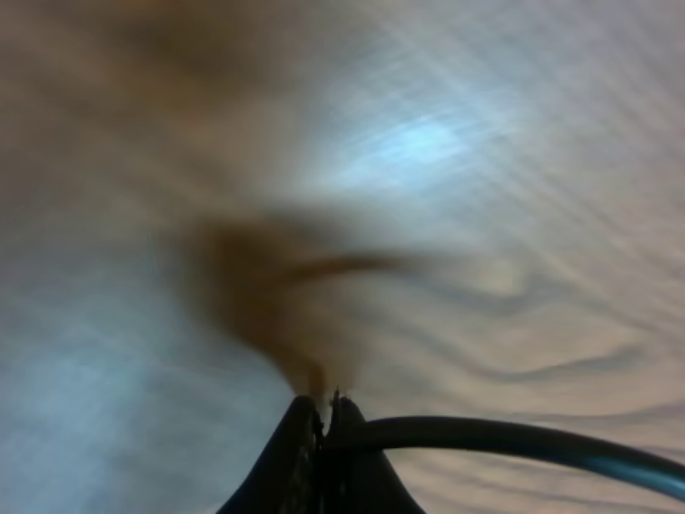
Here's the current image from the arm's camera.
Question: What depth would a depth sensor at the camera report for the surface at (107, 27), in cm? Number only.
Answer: 7.5

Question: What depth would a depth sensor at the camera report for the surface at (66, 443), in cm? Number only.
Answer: 9.9

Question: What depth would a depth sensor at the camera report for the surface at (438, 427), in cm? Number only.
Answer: 11.5

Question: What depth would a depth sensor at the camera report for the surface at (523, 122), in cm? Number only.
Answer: 9.3

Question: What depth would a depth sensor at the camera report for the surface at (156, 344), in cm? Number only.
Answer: 9.5

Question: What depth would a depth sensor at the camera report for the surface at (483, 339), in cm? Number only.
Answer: 10.9

